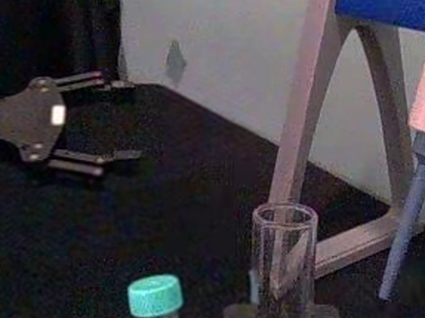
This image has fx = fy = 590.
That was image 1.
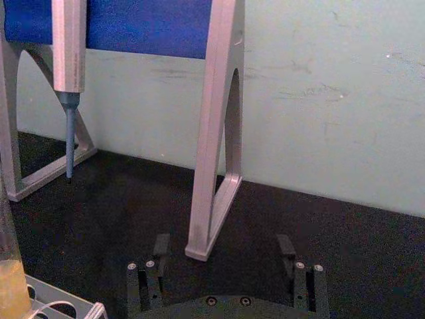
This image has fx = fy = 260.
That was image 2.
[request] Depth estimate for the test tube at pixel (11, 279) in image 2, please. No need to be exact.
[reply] 17 cm
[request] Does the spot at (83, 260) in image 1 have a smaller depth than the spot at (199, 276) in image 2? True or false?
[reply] false
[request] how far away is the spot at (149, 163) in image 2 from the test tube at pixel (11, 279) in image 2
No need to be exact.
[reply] 31 cm
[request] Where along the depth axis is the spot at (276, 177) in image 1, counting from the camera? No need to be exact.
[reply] 42 cm
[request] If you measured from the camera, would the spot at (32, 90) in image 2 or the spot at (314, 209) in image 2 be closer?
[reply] the spot at (314, 209) in image 2
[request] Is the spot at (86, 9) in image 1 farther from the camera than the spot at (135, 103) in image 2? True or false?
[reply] true
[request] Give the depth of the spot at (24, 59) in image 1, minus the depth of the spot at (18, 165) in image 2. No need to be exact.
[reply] 66 cm
